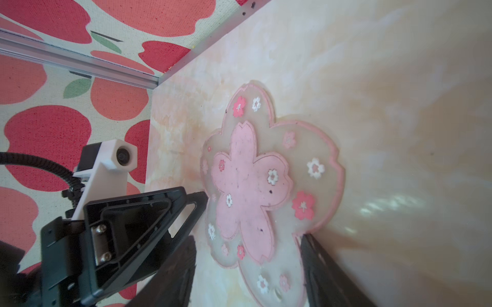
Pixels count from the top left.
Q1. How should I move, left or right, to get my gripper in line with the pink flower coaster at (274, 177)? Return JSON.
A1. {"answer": "right"}

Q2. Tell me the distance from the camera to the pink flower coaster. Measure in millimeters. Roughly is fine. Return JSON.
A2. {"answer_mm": 117}

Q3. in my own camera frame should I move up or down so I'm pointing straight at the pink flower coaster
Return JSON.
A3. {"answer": "up"}

